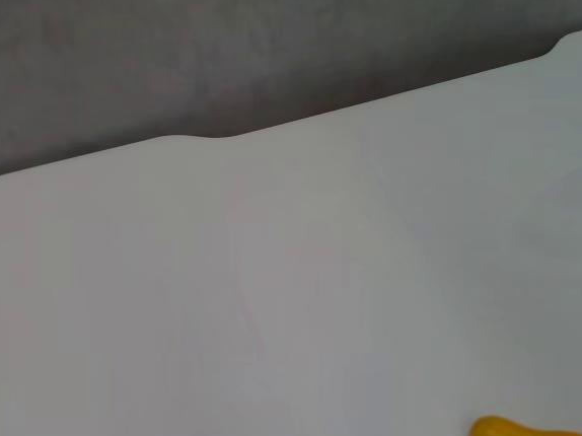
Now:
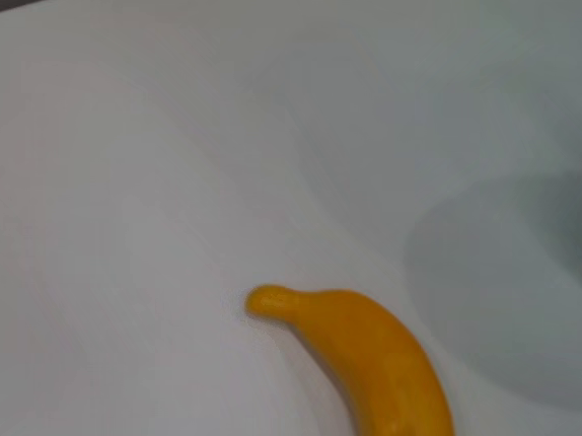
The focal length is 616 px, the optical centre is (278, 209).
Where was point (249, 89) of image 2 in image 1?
[461, 222]
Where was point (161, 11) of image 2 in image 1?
[377, 145]
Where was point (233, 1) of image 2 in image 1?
[444, 138]
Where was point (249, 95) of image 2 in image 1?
[461, 228]
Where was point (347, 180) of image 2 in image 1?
[566, 323]
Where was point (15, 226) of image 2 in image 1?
[248, 332]
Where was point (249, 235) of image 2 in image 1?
[465, 368]
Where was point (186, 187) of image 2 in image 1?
[400, 311]
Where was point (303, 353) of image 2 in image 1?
out of view
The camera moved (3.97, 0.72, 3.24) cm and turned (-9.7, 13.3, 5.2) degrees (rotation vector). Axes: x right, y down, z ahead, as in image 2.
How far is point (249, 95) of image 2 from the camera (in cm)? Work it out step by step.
Match in image 1: (461, 228)
Lens distortion: small
Corrected for the turn = (461, 228) rotated by (9.7, -13.3, -5.2) degrees = (310, 114)
Shift in x = 310 - 249 = 61 px
Pixels from centre = 310 - 278 = 32 px
Depth = (focal length × move right - pixels from centre × move ahead) / shift = (616 × 3.97 - 32 × 3.24) / 61 = (2445.52 - 103.68) / 61 = 2341.84 / 61 = 38.4 cm
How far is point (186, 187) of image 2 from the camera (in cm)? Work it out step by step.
Match in image 1: (400, 311)
Lens distortion: small
Corrected for the turn = (400, 311) rotated by (9.7, -13.3, -5.2) degrees = (258, 200)
Shift in x = 258 - 186 = 72 px
Pixels from centre = 258 - 278 = -20 px
Depth = (focal length × move right - pixels from centre × move ahead) / shift = (616 × 3.97 - (-20) × 3.24) / 72 = (2445.52 - (-64.8)) / 72 = 2510.32 / 72 = 34.9 cm
